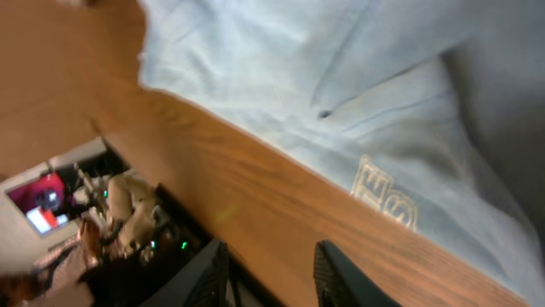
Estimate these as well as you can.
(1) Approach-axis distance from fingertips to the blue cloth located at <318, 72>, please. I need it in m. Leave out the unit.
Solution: 0.079
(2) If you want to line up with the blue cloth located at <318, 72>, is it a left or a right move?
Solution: right
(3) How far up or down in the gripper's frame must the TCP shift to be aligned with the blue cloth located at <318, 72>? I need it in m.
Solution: up 0.049
